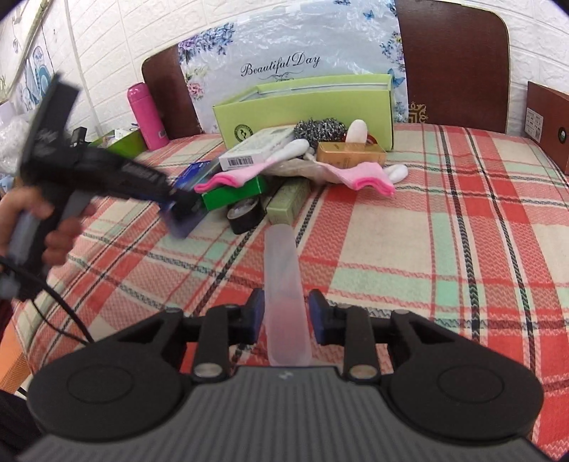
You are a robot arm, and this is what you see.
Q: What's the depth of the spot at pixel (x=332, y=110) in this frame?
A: Approximately 32.1 cm.
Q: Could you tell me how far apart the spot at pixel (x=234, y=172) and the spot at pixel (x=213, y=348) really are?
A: Roughly 20.0 cm.
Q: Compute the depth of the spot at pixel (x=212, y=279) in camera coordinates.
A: Looks like 21.9 cm.
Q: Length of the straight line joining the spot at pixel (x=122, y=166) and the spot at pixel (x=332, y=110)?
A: That's roughly 26.5 cm.
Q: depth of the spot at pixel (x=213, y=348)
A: Roughly 6.6 cm.
